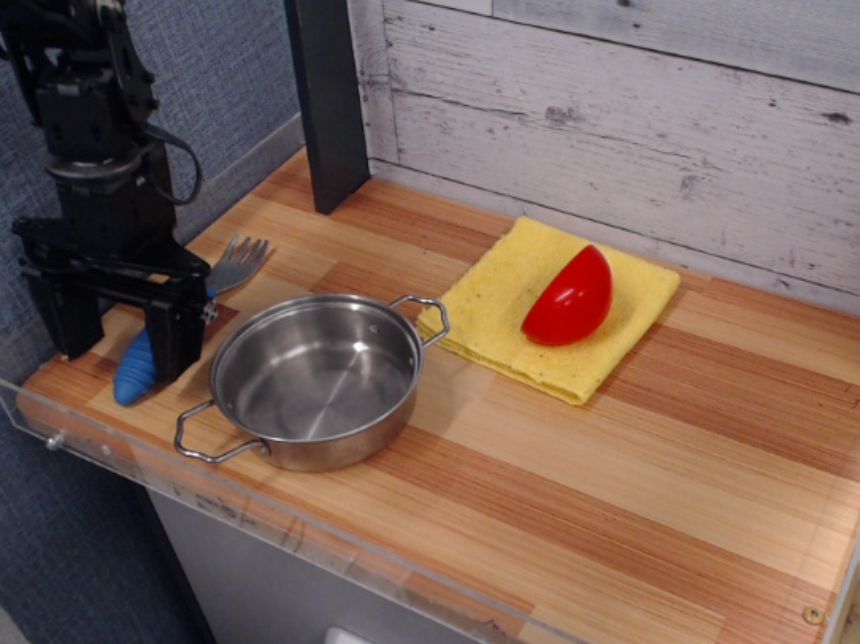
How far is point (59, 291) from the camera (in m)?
0.46
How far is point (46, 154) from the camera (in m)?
0.42
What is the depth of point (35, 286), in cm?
45.8
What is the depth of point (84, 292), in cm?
46.4
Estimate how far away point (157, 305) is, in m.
0.44
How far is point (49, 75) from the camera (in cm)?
40.2
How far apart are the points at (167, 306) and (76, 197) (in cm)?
6.0
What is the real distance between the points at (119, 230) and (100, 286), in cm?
4.1
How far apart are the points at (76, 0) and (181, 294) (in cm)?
13.5
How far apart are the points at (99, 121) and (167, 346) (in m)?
0.11
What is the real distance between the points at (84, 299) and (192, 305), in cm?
7.5
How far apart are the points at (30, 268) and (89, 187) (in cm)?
6.5
